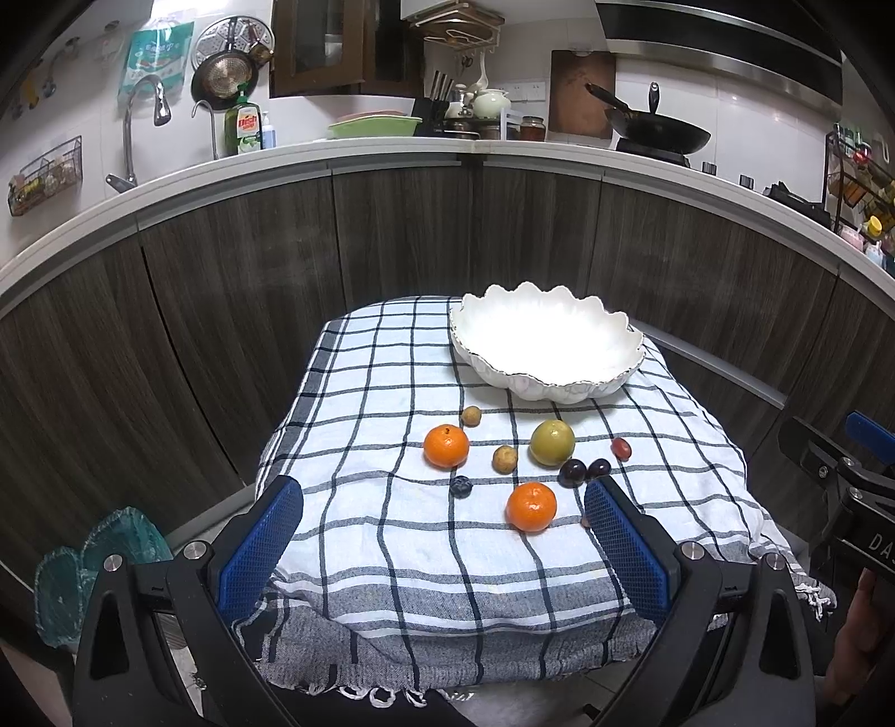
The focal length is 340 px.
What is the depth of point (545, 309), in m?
0.571
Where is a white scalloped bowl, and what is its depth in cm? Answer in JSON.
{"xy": [538, 344], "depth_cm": 54.3}
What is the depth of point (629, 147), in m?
0.679
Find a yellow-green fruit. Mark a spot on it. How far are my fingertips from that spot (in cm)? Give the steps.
Where the fingertips would meet: at (442, 469), depth ≈ 13.1 cm
Yellow-green fruit: at (551, 445), depth ≈ 32.8 cm
Ahead = object depth - fingertip depth = 32.8 - 13.1 = 19.7 cm
Right of the fingertips ≈ 10.9 cm
Down from the fingertips ≈ 3.0 cm
Total distance = √(ahead² + right² + down²) = √(19.7² + 10.9² + 3.0²) = 22.7 cm
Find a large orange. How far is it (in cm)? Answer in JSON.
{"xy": [532, 501], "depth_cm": 27.4}
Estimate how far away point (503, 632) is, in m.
0.220
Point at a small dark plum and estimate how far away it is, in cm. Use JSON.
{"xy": [573, 473], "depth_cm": 31.3}
